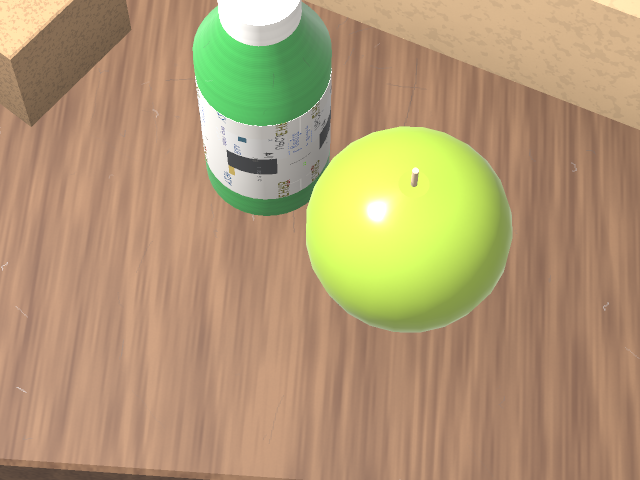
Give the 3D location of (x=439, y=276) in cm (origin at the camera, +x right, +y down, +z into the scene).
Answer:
(4.4, 1.3, 57.8)

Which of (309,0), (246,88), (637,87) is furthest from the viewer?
(309,0)

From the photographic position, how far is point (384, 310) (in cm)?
59.0

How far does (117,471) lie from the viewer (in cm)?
60.9

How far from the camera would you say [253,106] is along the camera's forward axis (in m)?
0.579

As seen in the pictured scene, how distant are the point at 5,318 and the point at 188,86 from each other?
0.427ft

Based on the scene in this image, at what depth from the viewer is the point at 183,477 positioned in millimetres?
608

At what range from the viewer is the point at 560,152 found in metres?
0.671

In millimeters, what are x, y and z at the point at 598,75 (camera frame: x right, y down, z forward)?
(116, -68, 656)

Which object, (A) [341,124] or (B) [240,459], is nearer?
(B) [240,459]

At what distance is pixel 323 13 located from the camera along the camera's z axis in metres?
0.702

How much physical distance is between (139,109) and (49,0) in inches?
2.59

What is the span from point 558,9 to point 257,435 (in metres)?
0.207

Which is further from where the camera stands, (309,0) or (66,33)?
(309,0)

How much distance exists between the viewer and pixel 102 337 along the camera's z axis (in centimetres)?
63.2

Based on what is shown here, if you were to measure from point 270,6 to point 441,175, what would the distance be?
0.295 ft

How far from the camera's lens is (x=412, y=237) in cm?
57.5
